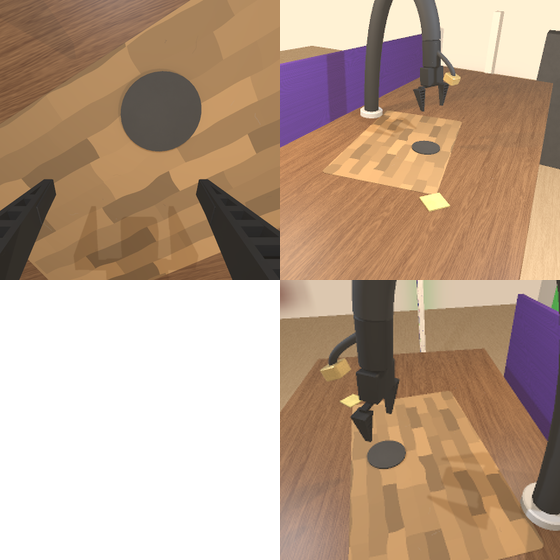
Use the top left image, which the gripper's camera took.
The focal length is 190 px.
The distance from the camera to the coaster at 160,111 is 22.2 centimeters.
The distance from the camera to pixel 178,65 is 21.1 centimeters.
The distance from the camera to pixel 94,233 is 27.7 centimeters.
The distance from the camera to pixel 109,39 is 19.9 centimeters.
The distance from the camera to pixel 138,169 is 24.8 centimeters.
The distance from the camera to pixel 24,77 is 20.4 centimeters.
